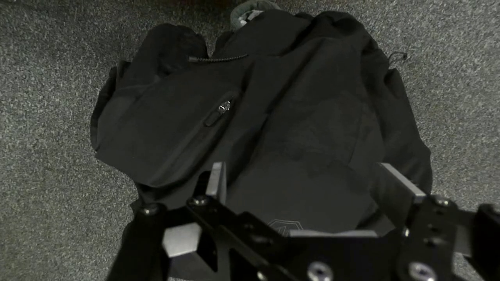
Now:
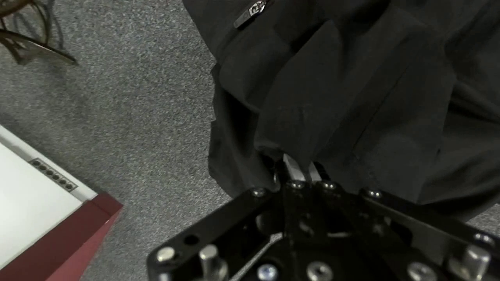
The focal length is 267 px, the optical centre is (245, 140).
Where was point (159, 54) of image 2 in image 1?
[53, 139]
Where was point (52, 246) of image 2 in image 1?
out of view
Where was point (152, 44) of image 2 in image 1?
[40, 131]
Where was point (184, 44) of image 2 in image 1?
[77, 120]
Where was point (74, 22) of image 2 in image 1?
out of view
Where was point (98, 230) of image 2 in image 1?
out of view
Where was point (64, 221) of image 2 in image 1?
out of view
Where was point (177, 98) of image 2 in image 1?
[92, 176]
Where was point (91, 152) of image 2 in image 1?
[13, 269]
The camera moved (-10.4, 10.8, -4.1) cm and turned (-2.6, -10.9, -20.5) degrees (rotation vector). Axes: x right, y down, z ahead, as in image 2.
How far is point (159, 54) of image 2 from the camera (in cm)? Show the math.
In image 1: (53, 139)
Lens distortion: small
With the camera's turn undone = (53, 139) rotated by (2.6, 10.9, 20.5) degrees = (133, 76)
Disparity in x = 133 − 159 = -26 px
Pixels from centre = 133 − 245 = -112 px
Depth = (focal length × move right − pixels from centre × move ahead) / disparity = (267 × (-10.4) − (-112) × (-4.1)) / (-26) = (-2776.8 − 459.2) / (-26) = -3236 / (-26) = 124.5 cm
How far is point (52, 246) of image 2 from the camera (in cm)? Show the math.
In image 1: out of view, so can't triangulate
Depth ≈ 136.1 cm
